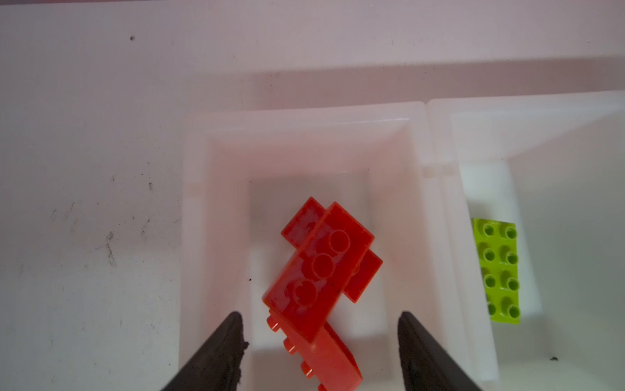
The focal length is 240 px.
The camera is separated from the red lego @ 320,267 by 12.9 centimetres.
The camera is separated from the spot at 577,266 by 15.4 centimetres.
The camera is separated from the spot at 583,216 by 14.8 centimetres.
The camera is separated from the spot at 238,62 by 21.2 centimetres.
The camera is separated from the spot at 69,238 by 18.2 centimetres.
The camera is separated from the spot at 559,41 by 22.5 centimetres.
